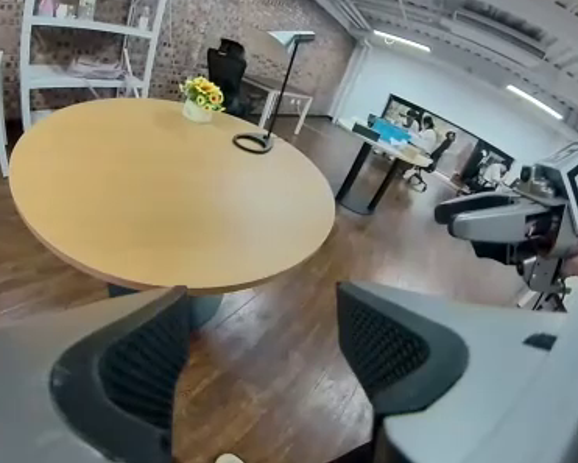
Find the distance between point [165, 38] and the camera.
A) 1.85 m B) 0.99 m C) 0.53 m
A)

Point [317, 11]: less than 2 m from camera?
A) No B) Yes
A)

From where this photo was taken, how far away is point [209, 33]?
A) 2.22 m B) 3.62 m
A)

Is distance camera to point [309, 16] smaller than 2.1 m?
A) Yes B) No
B)

